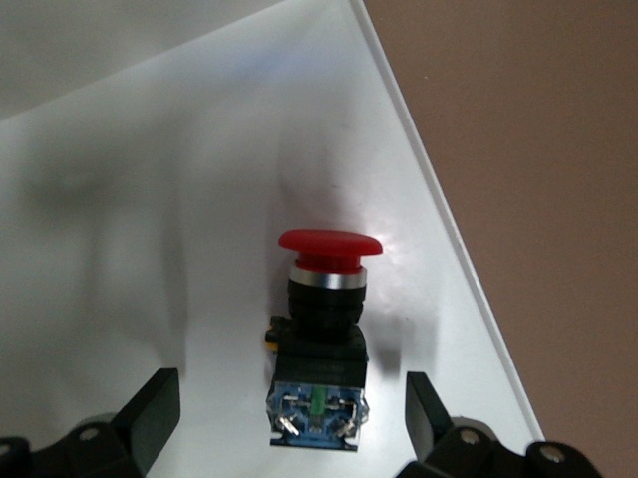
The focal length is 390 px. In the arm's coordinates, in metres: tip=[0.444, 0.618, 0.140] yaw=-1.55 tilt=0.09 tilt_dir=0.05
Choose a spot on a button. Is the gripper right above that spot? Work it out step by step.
Button: at (321, 330)
Going straight down, the gripper lands at: (296, 380)
Gap right in the image: about 0.012 m
Gap up in the image: about 0.027 m
Image right, in the arm's axes = (cos(yaw), sin(yaw)) = (cos(-1.55), sin(-1.55)) = (0.021, -1.000)
Image up, in the arm's axes = (-sin(yaw), cos(yaw)) = (1.000, 0.021)
Move = gap right * image right + gap up * image up = 0.012 * (0.021, -1.000) + 0.027 * (1.000, 0.021) = (0.027, -0.011) m
New position = tip + move = (0.444, 0.618) + (0.027, -0.011) = (0.471, 0.607) m
Length of the move = sqrt(0.027^2 + (-0.011)^2) = 0.029 m
Lined up (within 0.02 m)? 0.029 >= 0.02, so no
